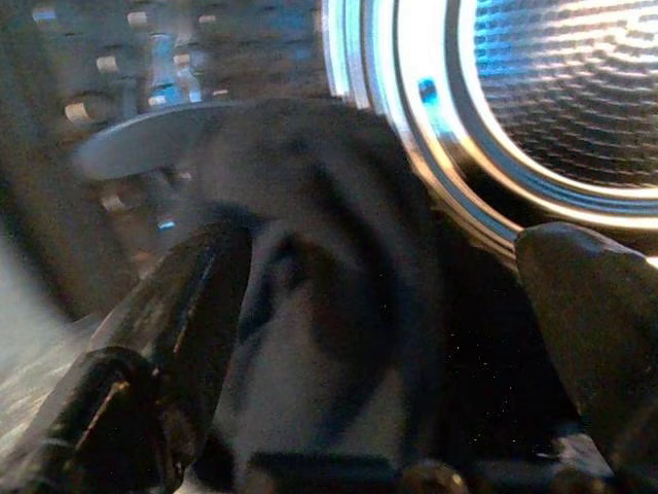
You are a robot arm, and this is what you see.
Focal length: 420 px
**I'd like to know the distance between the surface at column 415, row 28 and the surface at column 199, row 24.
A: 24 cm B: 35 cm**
A

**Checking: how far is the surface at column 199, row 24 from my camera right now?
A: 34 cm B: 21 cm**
A

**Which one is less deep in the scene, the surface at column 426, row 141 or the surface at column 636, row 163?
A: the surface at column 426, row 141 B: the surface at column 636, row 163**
B

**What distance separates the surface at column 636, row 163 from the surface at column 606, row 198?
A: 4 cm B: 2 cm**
A

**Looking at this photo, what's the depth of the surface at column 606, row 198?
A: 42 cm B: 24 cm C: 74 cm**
A

